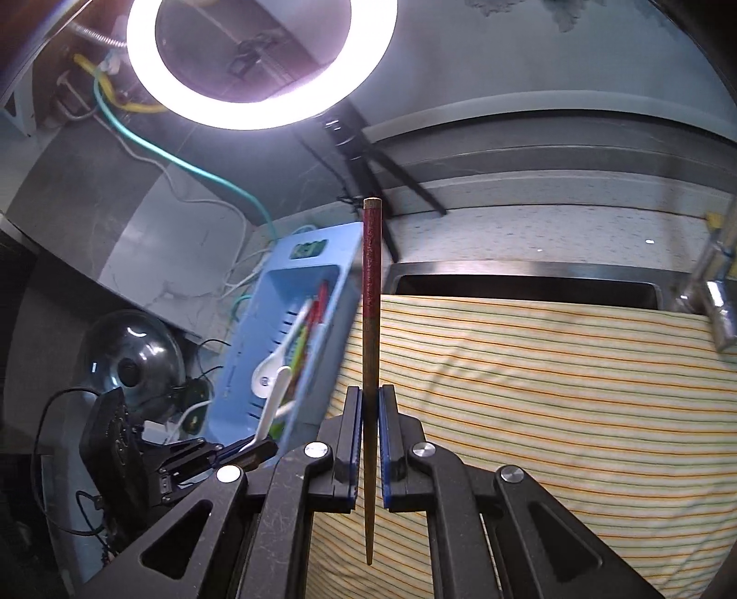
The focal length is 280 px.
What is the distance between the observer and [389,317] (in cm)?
31.3

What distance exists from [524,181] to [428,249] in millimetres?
162

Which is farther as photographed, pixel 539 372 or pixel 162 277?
pixel 162 277

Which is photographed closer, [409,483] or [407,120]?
[409,483]

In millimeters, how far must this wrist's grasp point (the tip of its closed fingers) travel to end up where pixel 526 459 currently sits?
154

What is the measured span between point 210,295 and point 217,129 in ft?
1.149

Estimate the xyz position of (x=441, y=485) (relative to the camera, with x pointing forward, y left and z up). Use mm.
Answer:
(63, -18, -43)

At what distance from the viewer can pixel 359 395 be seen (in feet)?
0.376

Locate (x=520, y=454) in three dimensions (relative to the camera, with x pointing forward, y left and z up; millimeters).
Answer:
(188, -121, -108)

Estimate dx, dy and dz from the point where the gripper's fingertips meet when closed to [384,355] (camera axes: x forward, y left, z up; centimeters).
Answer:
(16.8, -1.4, 0.0)

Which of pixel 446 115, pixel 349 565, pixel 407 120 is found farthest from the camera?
pixel 407 120

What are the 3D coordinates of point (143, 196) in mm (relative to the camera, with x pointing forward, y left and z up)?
(396, 454, 247)

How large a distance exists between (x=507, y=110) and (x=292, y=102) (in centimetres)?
25.7

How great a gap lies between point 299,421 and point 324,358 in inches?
2.94

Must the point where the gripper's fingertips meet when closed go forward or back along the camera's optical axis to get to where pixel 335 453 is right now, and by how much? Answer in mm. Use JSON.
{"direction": "back", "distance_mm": 49}

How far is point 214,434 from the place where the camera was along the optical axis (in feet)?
1.094

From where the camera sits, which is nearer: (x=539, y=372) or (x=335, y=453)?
(x=335, y=453)

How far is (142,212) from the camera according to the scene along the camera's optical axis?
0.401m

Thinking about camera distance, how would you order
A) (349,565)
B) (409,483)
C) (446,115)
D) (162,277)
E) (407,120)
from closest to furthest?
(409,483), (349,565), (446,115), (407,120), (162,277)

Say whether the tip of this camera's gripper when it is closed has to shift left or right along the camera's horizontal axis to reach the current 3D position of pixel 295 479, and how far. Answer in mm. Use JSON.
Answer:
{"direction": "left", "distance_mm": 21}

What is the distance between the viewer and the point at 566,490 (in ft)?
0.495

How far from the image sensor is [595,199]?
0.248m

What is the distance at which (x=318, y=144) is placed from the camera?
1.147ft

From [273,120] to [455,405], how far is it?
331 mm

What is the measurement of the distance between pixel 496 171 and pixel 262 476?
38.0 centimetres

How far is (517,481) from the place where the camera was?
2.38 inches

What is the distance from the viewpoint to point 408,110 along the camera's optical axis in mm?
310
